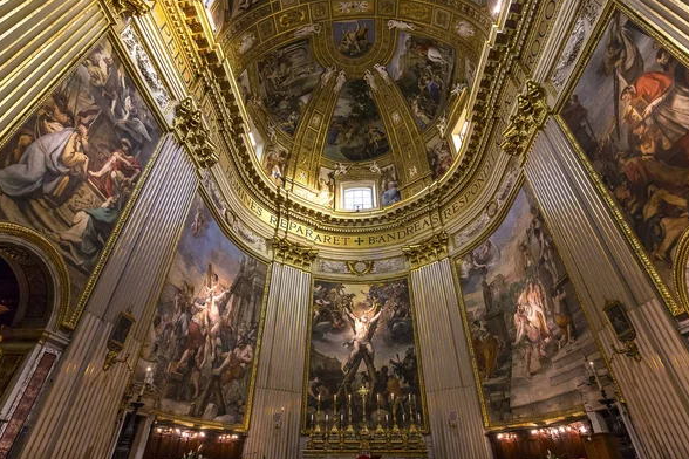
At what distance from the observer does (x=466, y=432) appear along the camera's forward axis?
11.6 m

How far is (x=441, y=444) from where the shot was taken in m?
12.0

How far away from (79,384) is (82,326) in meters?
1.08

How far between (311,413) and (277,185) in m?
10.2

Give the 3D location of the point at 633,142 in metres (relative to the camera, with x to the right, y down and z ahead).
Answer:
(5.59, -1.69, 6.85)

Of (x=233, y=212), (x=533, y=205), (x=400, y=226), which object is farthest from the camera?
(x=400, y=226)

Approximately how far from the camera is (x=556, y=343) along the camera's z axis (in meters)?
9.28

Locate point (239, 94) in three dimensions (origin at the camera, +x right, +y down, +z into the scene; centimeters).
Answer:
(-423, -546, 1431)

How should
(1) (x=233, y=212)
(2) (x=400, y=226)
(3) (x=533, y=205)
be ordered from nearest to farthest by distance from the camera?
(3) (x=533, y=205) → (1) (x=233, y=212) → (2) (x=400, y=226)

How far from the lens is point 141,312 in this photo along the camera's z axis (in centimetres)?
862

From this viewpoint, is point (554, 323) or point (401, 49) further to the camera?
point (401, 49)

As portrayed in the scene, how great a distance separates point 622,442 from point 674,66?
6899mm

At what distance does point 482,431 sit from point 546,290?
509cm

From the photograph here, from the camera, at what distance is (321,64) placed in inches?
756

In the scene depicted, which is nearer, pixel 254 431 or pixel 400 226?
pixel 254 431

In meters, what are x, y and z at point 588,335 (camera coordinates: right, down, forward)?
(5.61, 2.43, 8.17)

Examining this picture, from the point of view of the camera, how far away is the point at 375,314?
51.5 ft

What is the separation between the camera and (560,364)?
900 cm

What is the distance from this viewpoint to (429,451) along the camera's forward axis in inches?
476

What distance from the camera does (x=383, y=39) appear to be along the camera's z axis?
18285 mm

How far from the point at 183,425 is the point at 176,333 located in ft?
8.23

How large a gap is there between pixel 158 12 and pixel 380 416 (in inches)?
593

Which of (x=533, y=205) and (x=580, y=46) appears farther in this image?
(x=533, y=205)
